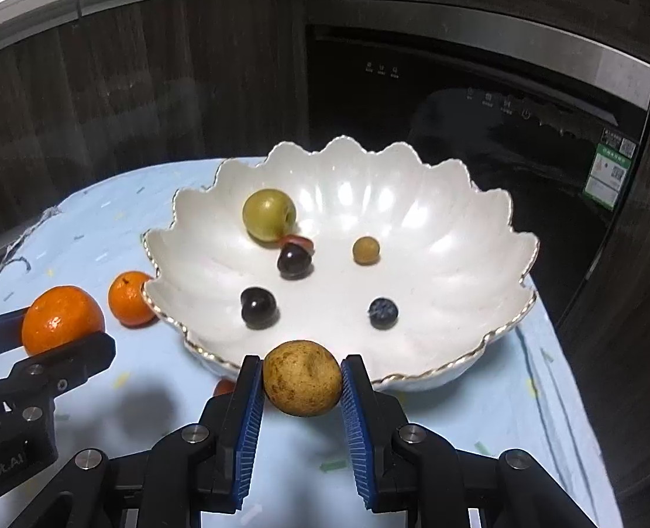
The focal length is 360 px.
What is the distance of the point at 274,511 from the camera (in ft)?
0.524

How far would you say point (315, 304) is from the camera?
272 mm

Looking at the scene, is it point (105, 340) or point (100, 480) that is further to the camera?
point (105, 340)

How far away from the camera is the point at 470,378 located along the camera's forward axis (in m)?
0.220

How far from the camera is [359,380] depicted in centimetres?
10.0

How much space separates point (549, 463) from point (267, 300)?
22.1 centimetres

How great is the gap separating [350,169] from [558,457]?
314mm

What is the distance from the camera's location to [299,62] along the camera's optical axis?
25.49 inches

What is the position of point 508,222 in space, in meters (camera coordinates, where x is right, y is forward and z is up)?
(0.145, 0.256, 0.033)

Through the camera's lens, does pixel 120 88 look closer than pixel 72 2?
No

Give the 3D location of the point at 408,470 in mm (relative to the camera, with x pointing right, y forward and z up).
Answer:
(19, 68, -45)

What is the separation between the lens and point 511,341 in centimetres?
24.0

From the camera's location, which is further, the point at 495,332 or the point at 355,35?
the point at 355,35

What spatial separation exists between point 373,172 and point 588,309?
337 millimetres

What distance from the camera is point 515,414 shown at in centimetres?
19.5

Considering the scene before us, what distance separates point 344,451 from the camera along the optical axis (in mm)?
190

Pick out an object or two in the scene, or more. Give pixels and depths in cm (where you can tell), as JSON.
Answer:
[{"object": "small tan fruit", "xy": [365, 250], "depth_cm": 29.6}, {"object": "green fruit", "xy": [269, 215], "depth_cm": 30.4}, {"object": "small brown round fruit", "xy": [303, 378], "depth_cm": 10.5}, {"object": "blueberry", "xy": [382, 311], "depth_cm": 24.6}, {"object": "red fruit", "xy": [225, 387]}]

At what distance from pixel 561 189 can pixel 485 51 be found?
0.192m
